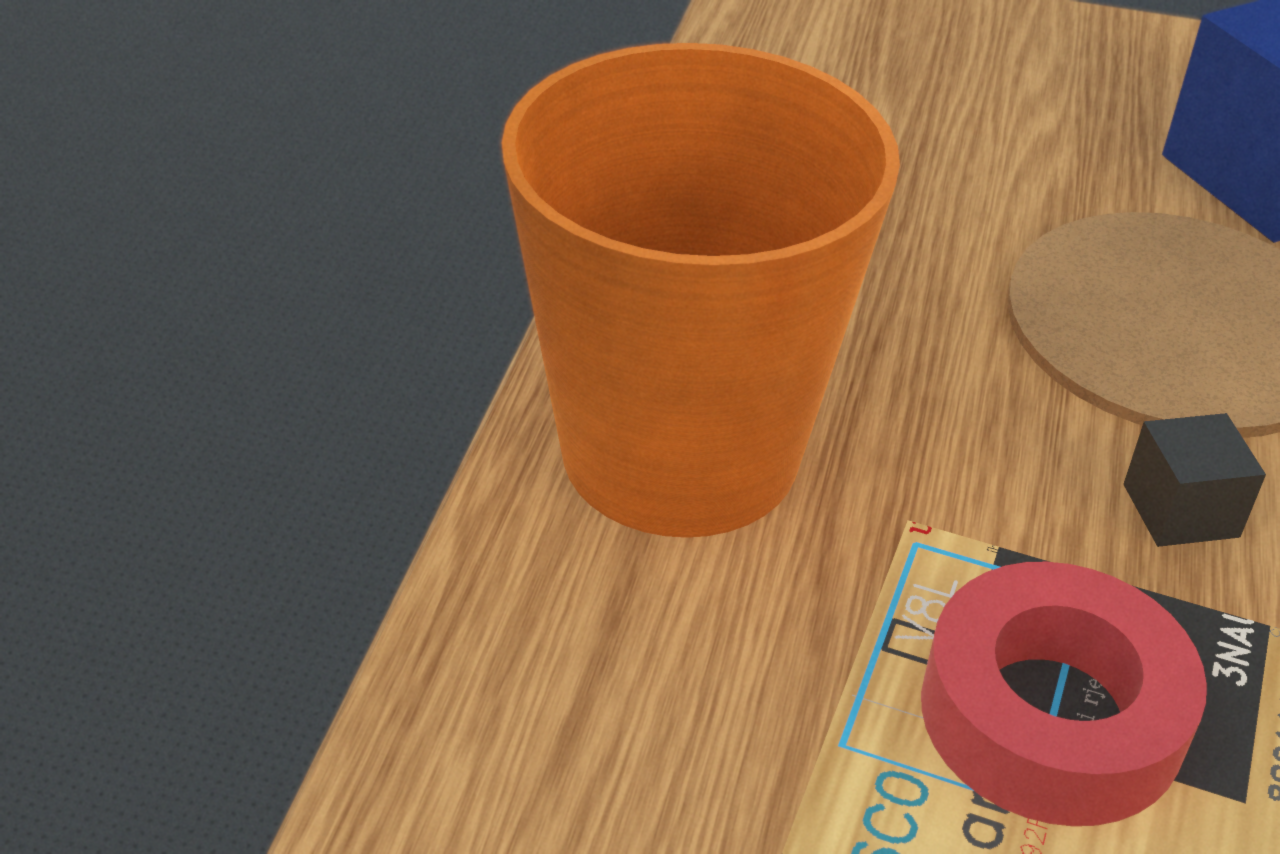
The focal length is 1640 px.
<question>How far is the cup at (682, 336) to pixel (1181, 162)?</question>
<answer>25.5 cm</answer>
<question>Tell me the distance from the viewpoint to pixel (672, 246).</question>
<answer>42.6 cm</answer>
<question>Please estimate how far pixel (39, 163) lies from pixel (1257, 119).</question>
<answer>190.9 cm</answer>
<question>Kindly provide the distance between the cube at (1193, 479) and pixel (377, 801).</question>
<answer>20.7 cm</answer>
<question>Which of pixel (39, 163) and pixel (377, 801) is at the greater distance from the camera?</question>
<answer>pixel (39, 163)</answer>
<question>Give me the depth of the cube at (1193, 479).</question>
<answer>39.6 cm</answer>
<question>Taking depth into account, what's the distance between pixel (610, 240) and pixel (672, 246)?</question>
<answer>8.9 cm</answer>
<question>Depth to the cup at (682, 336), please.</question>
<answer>35.1 cm</answer>
